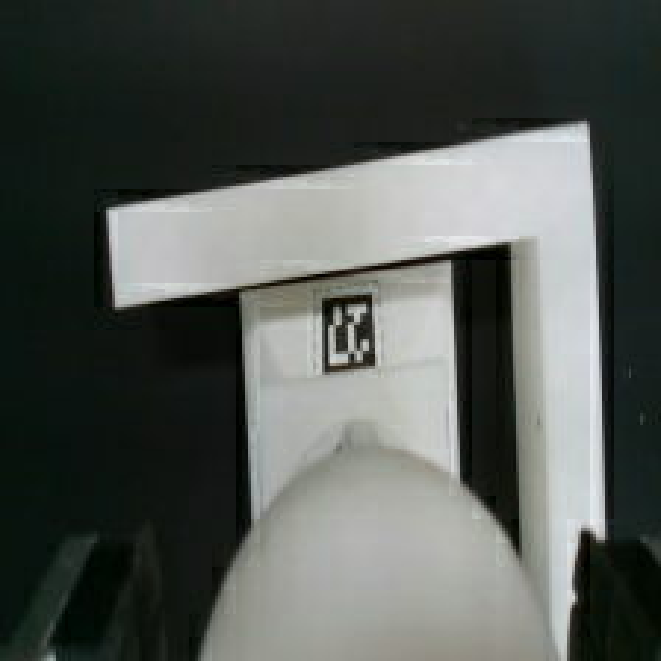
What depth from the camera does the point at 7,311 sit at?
197mm

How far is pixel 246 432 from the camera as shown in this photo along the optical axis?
7.72 inches

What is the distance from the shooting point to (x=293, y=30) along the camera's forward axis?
189 mm

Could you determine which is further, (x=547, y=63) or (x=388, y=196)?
(x=547, y=63)

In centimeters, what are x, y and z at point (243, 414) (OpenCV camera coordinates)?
(-3.9, 2.1, 19.6)

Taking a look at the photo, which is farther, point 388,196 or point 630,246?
point 630,246

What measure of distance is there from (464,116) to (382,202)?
0.168ft

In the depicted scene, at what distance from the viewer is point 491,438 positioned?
193mm

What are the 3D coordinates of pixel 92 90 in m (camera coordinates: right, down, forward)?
(-0.099, -0.054, 0.192)

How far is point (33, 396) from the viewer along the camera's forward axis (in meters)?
0.198

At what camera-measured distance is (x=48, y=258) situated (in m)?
0.195

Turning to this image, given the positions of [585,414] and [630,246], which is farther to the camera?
[630,246]

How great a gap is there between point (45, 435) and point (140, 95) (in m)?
0.090

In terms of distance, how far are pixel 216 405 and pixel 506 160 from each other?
12.5 centimetres

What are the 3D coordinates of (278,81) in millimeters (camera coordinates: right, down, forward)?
(-23, -56, 190)

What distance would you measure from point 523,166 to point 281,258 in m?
0.085

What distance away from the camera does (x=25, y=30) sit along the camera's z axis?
0.629 ft

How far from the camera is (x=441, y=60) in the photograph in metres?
0.187

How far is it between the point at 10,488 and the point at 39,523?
1.5cm

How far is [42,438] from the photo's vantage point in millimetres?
199

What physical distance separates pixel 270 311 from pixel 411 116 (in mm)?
72
